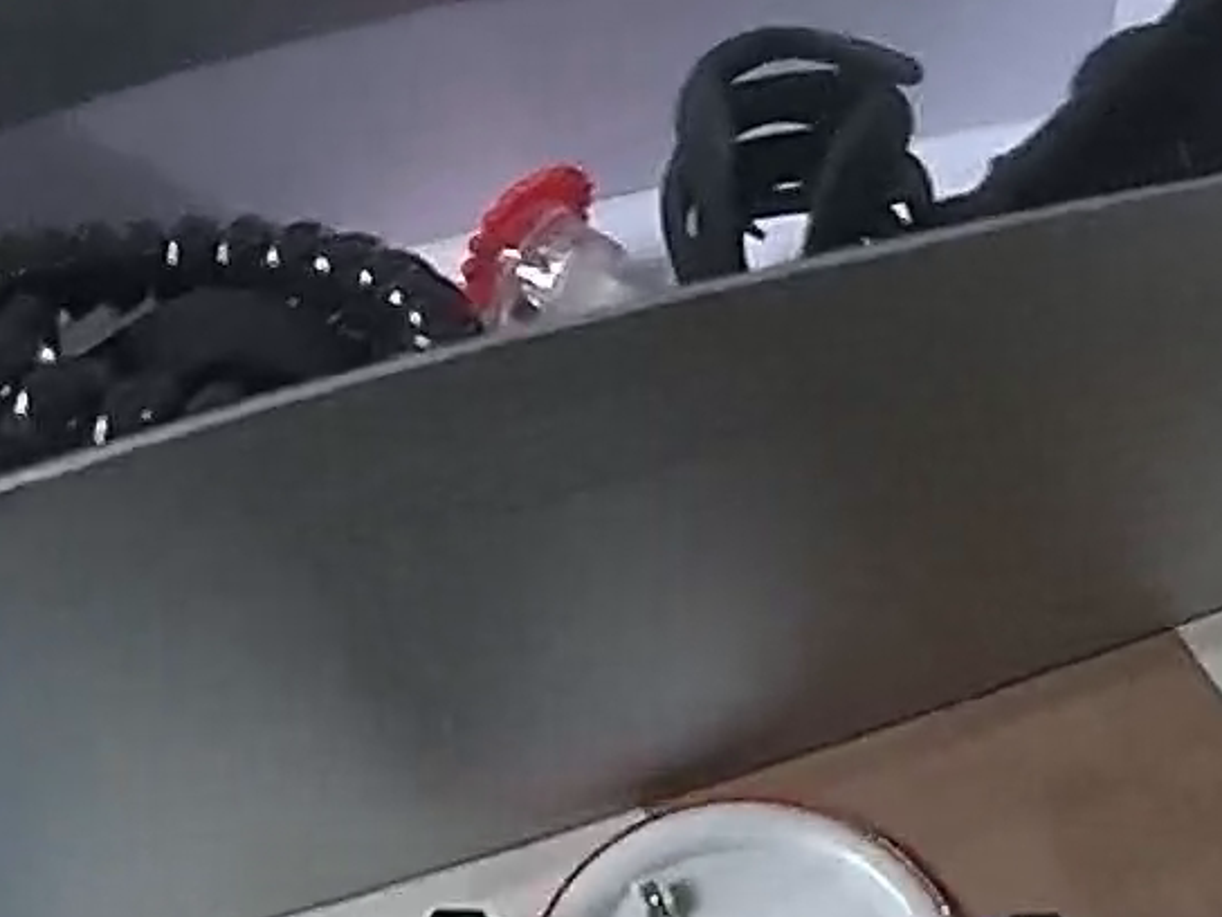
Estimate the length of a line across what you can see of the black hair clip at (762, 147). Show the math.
Real size ~ 2.6 cm
Endpoints: (664, 171), (913, 112)
Size in pixels = sqrt((913 - 664)**2 + (171 - 112)**2) = 256 px
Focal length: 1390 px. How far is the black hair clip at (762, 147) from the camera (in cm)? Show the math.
Distance = focal length * real size / size in pixels = 1390 * 2.6 / 256 = 14.1 cm
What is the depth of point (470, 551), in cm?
9.9
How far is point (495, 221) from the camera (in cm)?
16.0
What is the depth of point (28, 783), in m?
0.10
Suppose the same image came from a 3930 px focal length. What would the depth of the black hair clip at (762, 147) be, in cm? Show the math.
Distance = focal length * real size / size in pixels = 3930 * 2.6 / 256 = 39.9 cm
